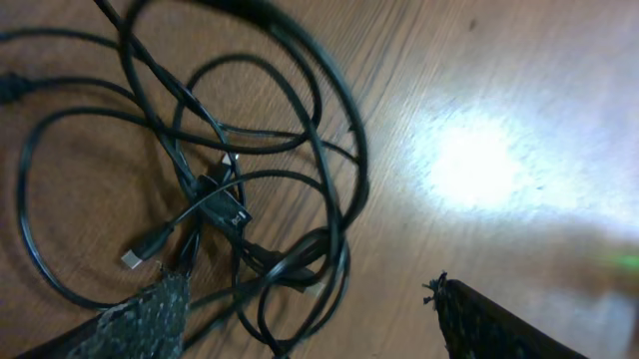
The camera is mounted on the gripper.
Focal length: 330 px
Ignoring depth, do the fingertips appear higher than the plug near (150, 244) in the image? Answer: no
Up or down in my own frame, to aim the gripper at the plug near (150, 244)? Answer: down
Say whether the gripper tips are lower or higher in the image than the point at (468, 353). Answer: higher
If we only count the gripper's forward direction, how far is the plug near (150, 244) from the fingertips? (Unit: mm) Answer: 68 mm
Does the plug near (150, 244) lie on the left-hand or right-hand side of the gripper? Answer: left
